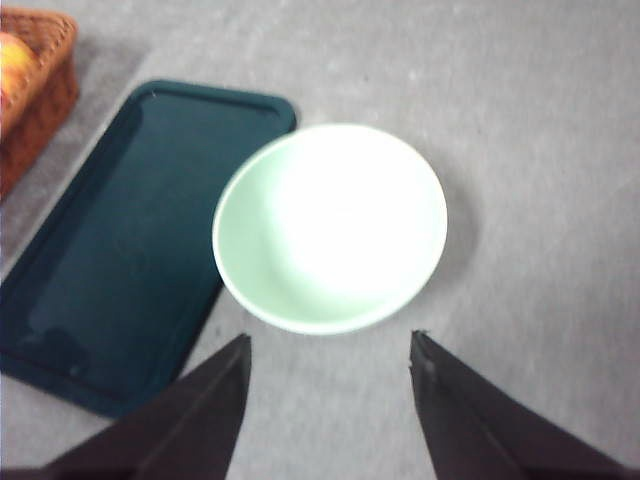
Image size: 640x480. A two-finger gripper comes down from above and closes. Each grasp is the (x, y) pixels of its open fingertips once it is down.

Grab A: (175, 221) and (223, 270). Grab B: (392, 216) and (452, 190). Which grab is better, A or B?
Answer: B

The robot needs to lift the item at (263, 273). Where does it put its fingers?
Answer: [[214, 274], [270, 256]]

